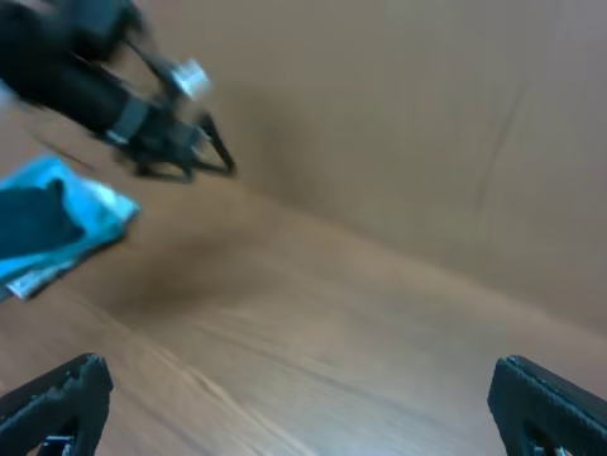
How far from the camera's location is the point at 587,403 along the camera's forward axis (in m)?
0.068

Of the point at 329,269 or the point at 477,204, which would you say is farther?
the point at 329,269

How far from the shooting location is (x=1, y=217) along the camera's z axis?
0.725m

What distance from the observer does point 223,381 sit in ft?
1.977

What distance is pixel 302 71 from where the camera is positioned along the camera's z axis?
0.650m

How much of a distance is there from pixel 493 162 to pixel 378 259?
0.271 m

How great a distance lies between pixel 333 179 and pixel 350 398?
14.69 inches

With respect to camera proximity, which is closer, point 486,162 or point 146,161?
point 146,161

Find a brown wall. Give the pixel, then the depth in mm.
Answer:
(468, 115), 555 mm

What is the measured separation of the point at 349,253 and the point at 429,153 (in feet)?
0.806

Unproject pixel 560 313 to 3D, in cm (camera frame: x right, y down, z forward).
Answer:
(41.5, 13.8, 66.1)

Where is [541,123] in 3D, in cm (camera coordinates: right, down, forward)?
(29.9, -13.1, 51.2)

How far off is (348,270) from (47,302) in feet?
1.751

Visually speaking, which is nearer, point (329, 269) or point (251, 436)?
point (251, 436)

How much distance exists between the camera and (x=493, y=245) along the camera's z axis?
65.5cm

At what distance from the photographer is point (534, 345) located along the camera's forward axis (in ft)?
2.083

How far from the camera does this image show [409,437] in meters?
0.545

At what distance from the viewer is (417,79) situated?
561 millimetres
